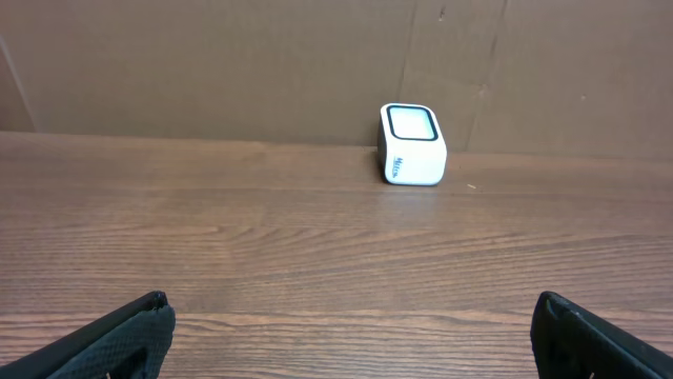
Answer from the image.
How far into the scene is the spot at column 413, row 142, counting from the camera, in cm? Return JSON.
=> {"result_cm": 49.8}
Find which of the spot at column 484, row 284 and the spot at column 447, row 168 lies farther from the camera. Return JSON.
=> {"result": "spot at column 447, row 168"}
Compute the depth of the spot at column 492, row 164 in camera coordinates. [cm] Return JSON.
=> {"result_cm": 61.0}
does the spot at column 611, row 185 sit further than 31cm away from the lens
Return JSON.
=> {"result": true}
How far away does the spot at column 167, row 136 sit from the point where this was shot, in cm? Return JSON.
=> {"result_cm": 62.1}
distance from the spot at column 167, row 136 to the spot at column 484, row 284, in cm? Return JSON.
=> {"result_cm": 57.0}
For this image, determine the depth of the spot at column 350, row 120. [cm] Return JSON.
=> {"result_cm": 62.0}
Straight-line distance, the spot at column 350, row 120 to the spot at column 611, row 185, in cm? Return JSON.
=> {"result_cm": 46.0}
